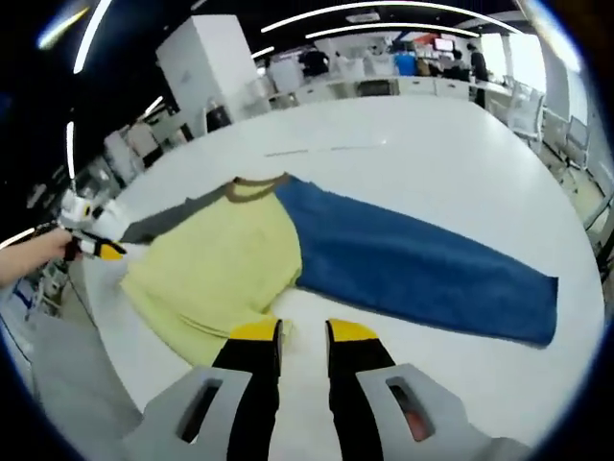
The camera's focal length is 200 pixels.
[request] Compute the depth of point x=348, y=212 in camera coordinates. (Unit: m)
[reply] Approximately 0.255 metres.
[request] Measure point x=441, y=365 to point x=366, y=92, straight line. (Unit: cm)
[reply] roughly 333.8 centimetres
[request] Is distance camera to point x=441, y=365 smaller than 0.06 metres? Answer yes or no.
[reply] no
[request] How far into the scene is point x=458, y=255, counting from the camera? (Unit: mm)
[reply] About 164 millimetres.
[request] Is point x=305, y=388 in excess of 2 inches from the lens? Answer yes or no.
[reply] yes
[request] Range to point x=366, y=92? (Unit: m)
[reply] About 2.470 metres from the camera.
